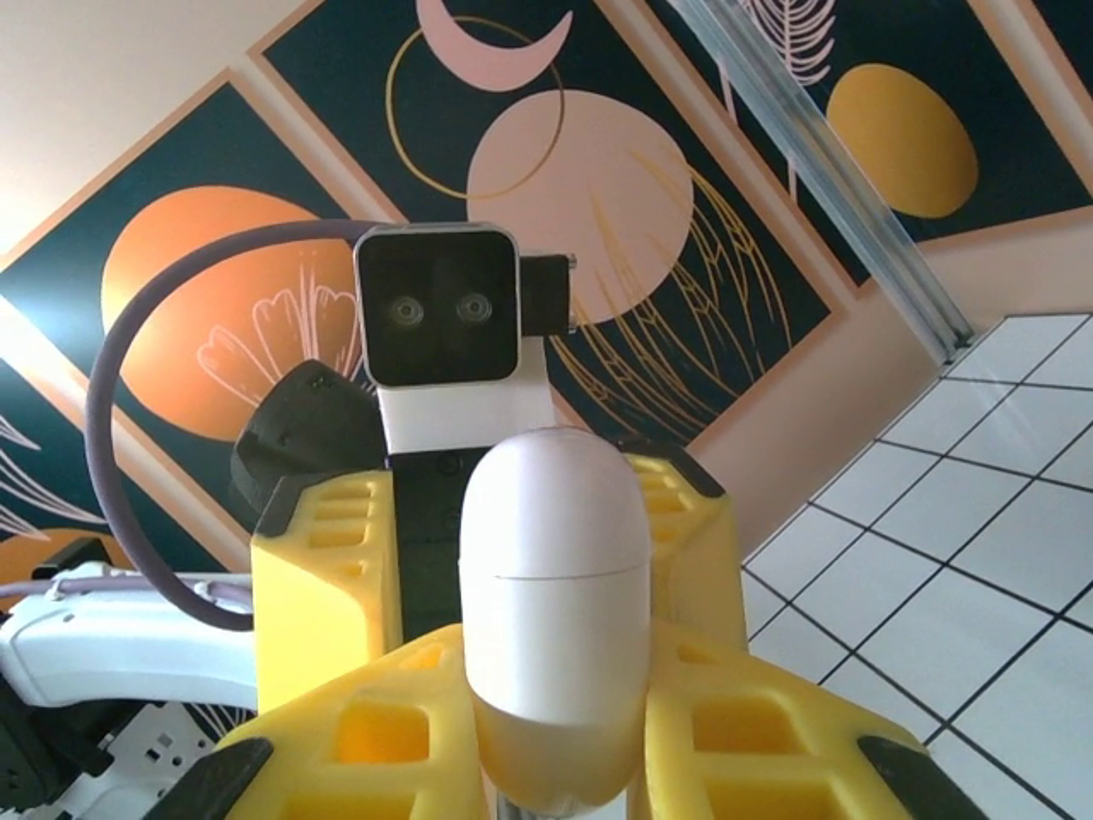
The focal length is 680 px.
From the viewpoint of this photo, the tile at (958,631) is 46.9 cm away.
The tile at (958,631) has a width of 9.4 cm.
